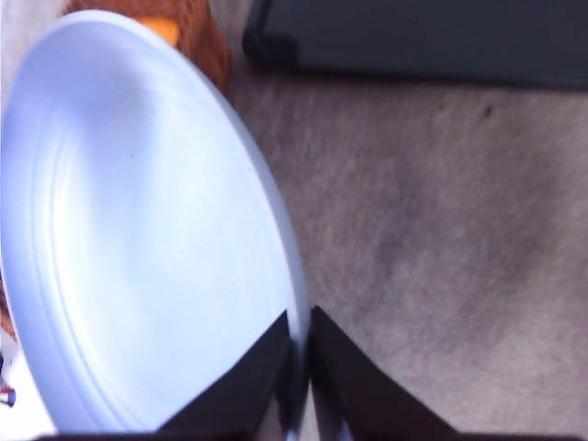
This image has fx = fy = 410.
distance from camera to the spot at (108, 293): 0.198 metres
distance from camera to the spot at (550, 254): 0.176 metres
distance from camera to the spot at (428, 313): 0.202 metres
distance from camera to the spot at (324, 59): 0.254 metres
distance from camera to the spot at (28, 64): 0.158 metres
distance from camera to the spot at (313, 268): 0.244 metres
